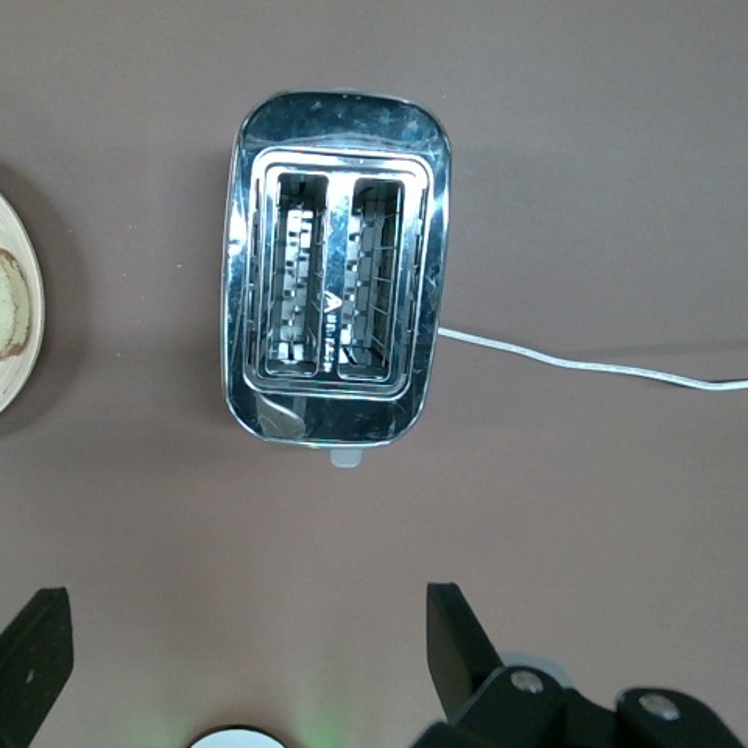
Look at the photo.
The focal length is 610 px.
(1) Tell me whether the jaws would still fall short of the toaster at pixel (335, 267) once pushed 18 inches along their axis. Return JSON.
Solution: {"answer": false}
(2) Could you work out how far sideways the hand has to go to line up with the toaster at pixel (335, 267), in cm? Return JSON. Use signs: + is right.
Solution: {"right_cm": 4.6}
